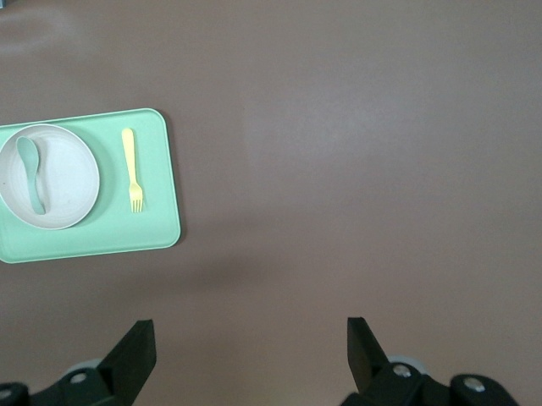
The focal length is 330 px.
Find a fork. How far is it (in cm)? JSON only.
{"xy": [136, 192], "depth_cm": 62.5}
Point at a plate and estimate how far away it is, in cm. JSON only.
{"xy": [69, 175], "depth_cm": 62.5}
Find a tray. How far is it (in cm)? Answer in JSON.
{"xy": [112, 228], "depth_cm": 63.7}
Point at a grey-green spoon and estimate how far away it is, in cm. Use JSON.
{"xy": [27, 150], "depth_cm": 60.9}
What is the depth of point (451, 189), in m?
0.604
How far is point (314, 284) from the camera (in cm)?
63.6
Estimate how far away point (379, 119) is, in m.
0.595
